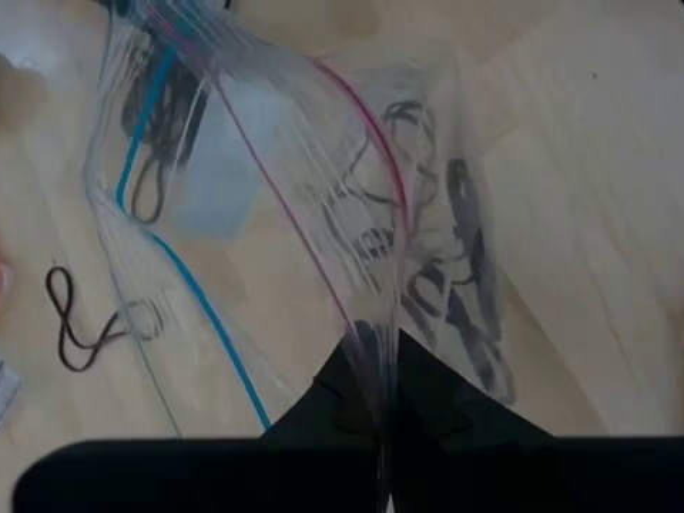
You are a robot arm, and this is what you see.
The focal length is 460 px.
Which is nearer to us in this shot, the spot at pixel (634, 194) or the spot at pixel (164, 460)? the spot at pixel (164, 460)
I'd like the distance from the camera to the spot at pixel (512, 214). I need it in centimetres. ~21.2 centimetres
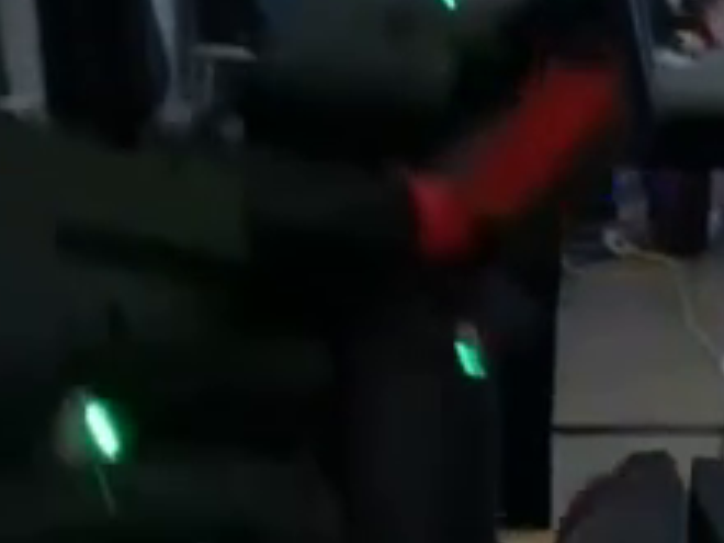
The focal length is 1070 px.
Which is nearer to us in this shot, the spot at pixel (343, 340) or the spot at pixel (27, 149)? the spot at pixel (27, 149)
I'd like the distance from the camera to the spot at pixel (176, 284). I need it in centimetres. ~17.6 centimetres
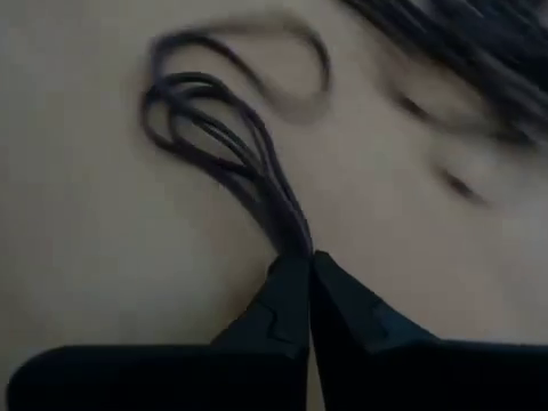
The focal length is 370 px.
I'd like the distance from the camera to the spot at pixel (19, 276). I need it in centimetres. ~8.9 centimetres
